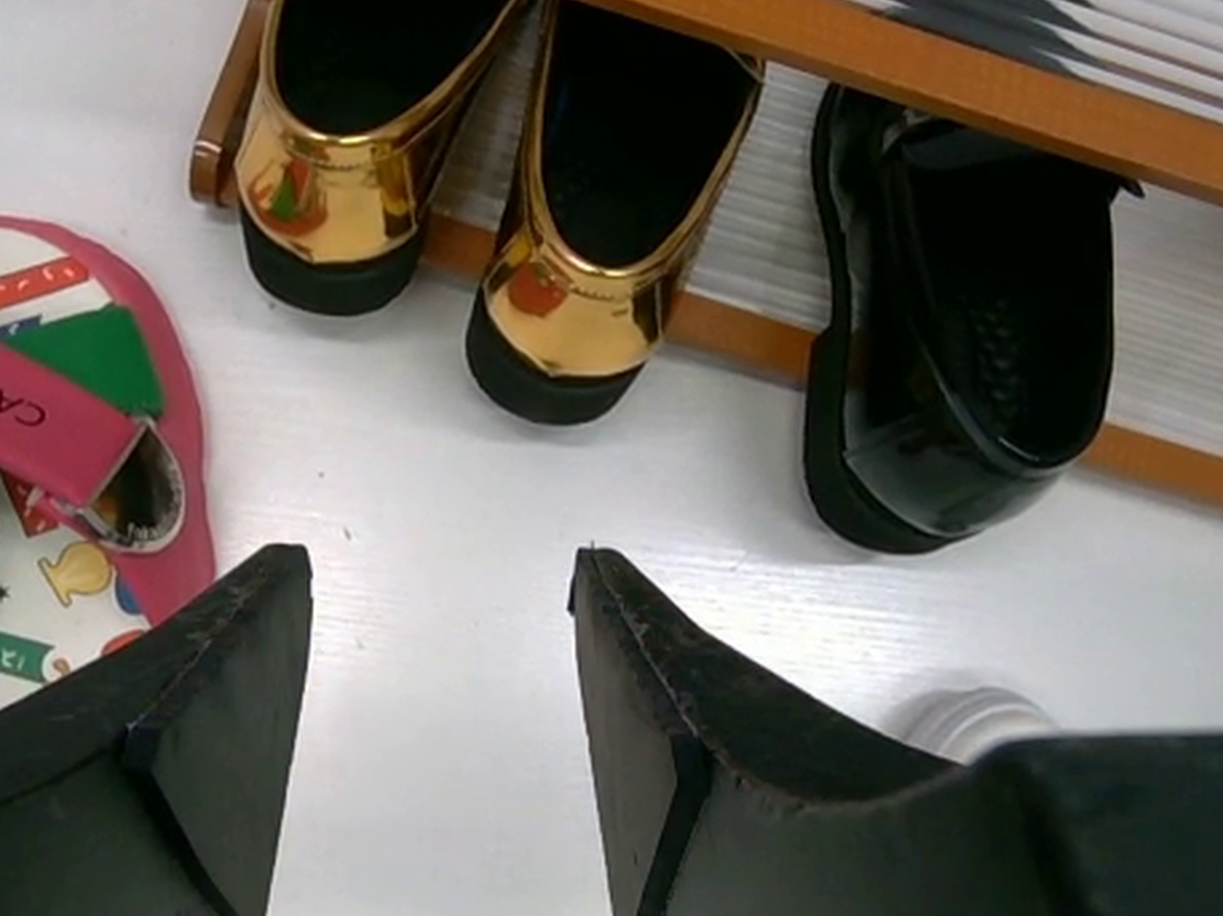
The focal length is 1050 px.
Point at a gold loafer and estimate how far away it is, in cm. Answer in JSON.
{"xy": [381, 33], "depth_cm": 35.4}
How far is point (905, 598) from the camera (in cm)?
43.7
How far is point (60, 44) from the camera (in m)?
0.448
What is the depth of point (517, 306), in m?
0.356
